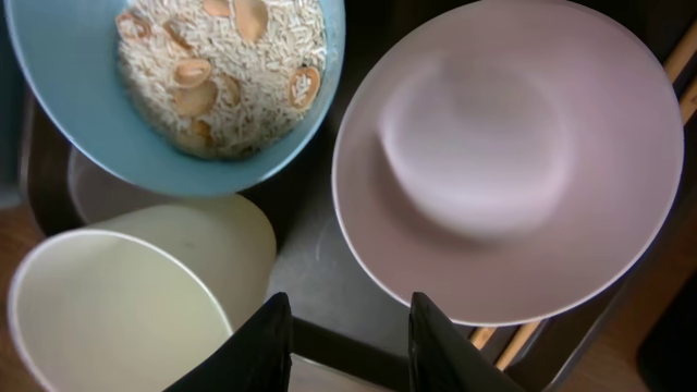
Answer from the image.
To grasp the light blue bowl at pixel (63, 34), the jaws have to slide left.
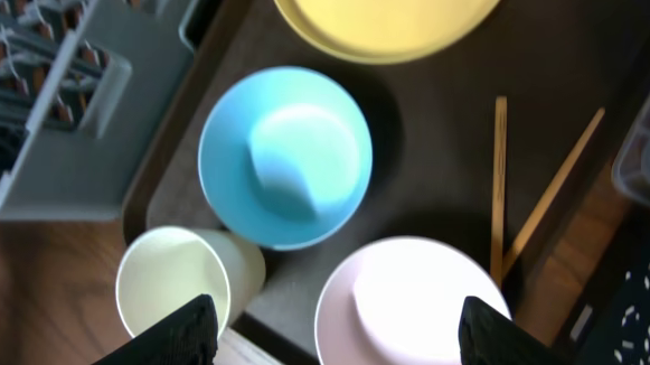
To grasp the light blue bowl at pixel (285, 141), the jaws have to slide left.
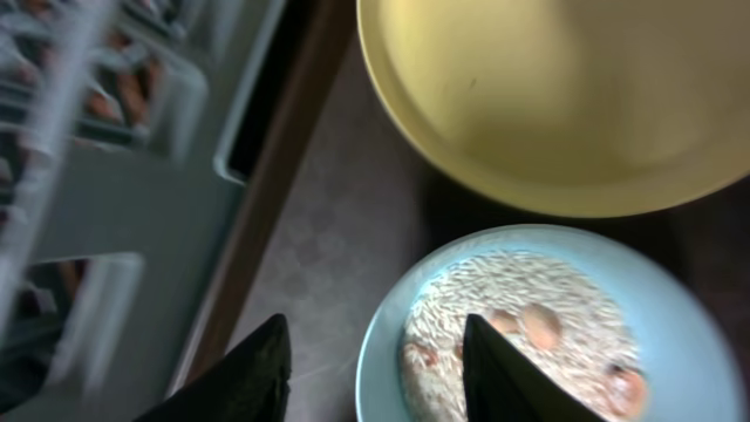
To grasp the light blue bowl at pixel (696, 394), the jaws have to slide right.
